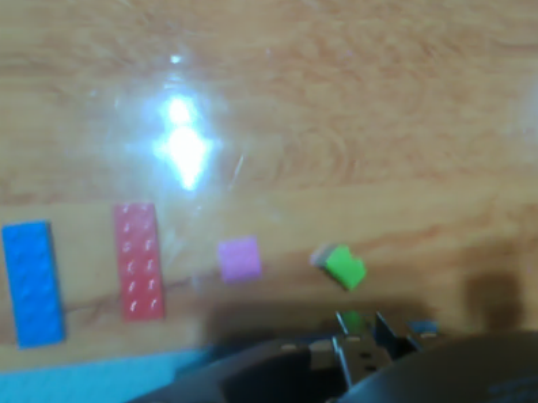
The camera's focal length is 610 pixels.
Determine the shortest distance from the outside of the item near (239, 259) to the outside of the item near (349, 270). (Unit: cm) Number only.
3
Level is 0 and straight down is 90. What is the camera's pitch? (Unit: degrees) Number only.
83
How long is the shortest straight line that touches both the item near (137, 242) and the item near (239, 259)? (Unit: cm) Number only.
2
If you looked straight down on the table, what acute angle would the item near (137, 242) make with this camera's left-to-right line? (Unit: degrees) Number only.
84
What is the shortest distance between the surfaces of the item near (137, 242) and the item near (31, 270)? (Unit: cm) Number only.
2
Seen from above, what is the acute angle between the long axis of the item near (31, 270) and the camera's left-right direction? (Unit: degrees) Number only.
81
